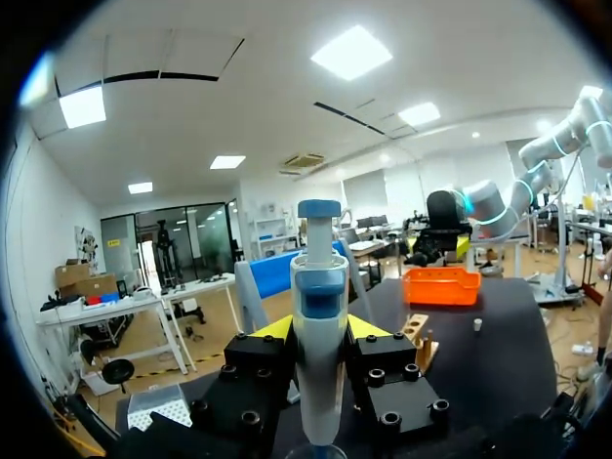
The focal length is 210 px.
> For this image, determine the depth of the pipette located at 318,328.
10.4 centimetres.
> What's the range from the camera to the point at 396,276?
324.8 centimetres.
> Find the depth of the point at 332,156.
450.0 centimetres.
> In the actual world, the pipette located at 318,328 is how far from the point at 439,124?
417.7 centimetres.
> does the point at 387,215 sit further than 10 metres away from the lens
No.
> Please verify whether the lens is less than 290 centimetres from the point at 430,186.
No.
